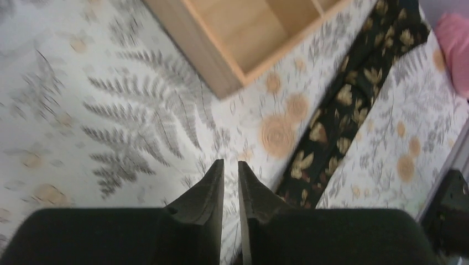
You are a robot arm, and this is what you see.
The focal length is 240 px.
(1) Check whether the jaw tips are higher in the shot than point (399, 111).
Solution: No.
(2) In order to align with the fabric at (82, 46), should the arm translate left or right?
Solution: Left, that's it.
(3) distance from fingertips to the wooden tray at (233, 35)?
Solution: Estimated at 138 mm.
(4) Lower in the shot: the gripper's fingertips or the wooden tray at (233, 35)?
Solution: In the shot, the gripper's fingertips appear lower than the wooden tray at (233, 35).
